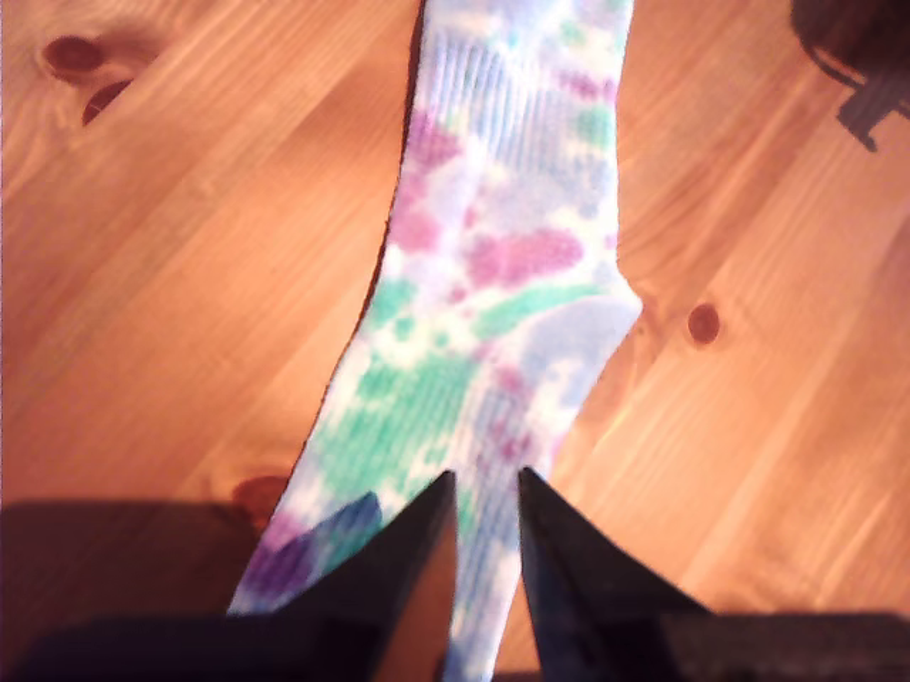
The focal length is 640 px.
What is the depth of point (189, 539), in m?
0.184
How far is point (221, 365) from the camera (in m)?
0.192
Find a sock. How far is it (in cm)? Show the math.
Pixel: (504, 306)
Endpoints: (377, 288), (605, 362)
Span in the image = √((605 − 377)² + (362 − 288)²) = 240 px
Physical span ≈ 7.1 cm
Depth = focal length × physical span ÷ span in the image = 640 × 7.1 ÷ 240 = 18.9 cm
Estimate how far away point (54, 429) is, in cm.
18.2
